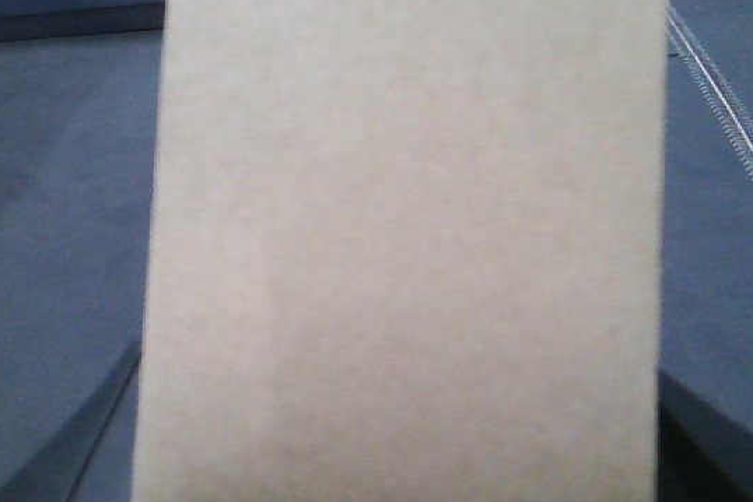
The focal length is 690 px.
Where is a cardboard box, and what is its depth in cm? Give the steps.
Position in the image: (403, 218)
Opposite edges: (153, 211), (659, 224)
Apparent span = √((659 - 153)² + (224 - 211)²) = 506 px
Actual span ≈ 5.7 cm
Depth = focal length · actual span / apparent span = 690 · 5.7 / 506 = 7.8 cm
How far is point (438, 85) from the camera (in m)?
0.076
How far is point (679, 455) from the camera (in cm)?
8.3
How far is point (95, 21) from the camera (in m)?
1.021
